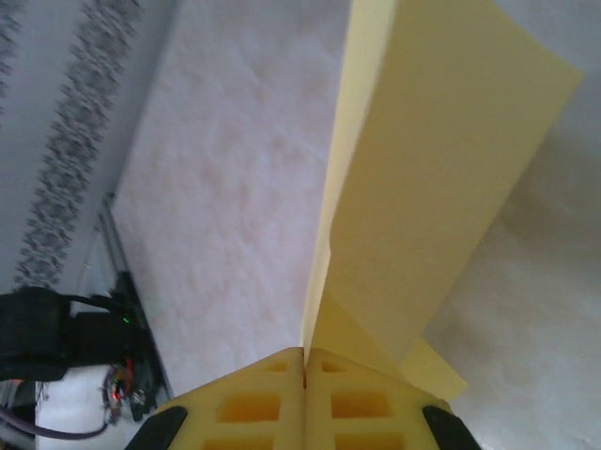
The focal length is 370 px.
Under 100 centimetres from the camera, the point at x=181, y=52?
Options: No | Yes
Answer:
Yes
Under 50 centimetres from the camera, the point at x=5, y=278?
Options: No | Yes
Answer:
No
Under 4 centimetres from the camera, the point at x=206, y=396?
Options: No | Yes
Answer:
No
Under 20 centimetres from the camera, the point at x=291, y=185?
Options: No | Yes
Answer:
No
Under 100 centimetres from the camera, the point at x=158, y=112?
Options: No | Yes
Answer:
Yes
Under 80 centimetres from the camera, the point at x=211, y=40?
Options: Yes | No
Answer:
Yes
Using depth, how far is the point at x=5, y=278 from the point at x=291, y=185?
Options: 251.1 centimetres | 127.4 centimetres | 64.7 centimetres
Answer:
64.7 centimetres
